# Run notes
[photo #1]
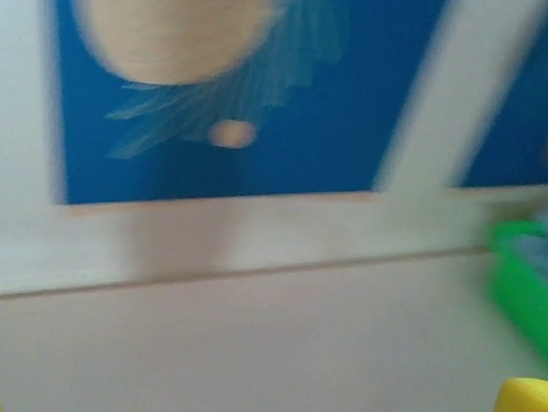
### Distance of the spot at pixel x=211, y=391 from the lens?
approx. 50.6 cm

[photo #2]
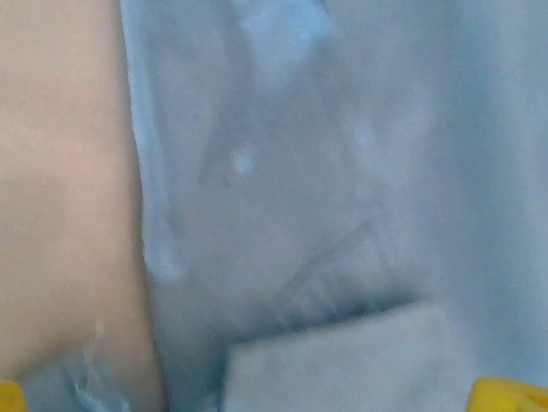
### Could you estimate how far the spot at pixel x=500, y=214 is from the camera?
approx. 24.5 cm

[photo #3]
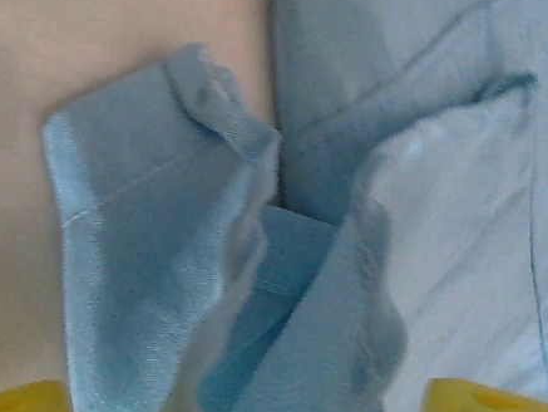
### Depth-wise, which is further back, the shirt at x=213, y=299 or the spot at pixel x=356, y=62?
the spot at pixel x=356, y=62

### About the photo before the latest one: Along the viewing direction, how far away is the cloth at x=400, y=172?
approx. 21.6 cm

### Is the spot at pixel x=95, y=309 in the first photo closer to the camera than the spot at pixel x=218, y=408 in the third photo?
no

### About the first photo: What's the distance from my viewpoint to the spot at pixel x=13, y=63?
approx. 42.5 cm

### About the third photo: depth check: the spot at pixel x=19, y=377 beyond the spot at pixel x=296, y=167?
no

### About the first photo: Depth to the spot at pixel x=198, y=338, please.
approx. 55.7 cm

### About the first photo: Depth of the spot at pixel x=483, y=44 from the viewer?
approx. 60.8 cm

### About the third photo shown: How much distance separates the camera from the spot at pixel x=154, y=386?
approx. 10.7 cm

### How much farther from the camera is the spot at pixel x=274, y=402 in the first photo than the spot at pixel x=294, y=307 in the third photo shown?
38.7 cm

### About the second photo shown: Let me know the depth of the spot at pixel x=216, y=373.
approx. 17.4 cm

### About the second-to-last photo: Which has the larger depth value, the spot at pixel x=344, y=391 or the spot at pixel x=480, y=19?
the spot at pixel x=480, y=19

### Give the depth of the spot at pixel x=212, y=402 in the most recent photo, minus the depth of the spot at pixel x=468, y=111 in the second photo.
-12.5 cm

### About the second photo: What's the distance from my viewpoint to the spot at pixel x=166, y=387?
approx. 16.6 cm

